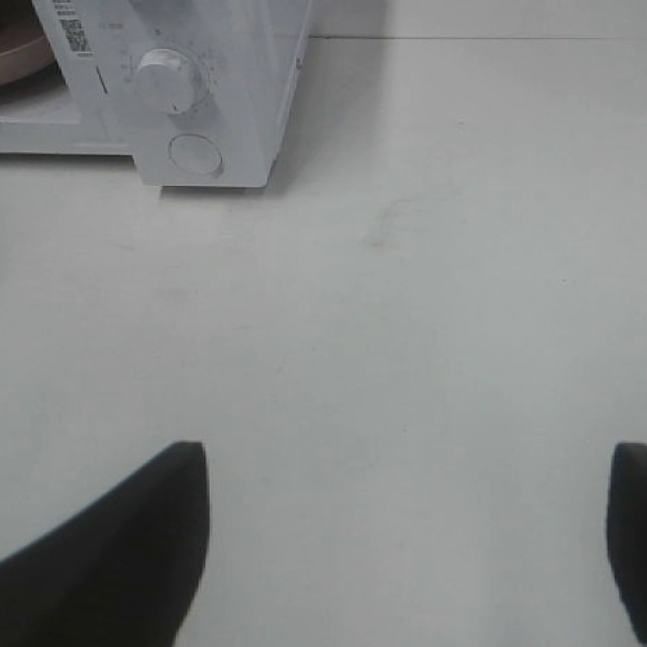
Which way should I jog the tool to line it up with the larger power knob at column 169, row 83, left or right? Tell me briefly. I'd say left.
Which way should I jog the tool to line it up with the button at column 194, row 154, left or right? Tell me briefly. I'd say left.
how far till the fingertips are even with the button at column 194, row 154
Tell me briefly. Estimated 40.3 centimeters.
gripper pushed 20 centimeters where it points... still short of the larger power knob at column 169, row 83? yes
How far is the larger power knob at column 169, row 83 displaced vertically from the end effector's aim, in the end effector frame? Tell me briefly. Moving 4.8 centimeters up aligns it.
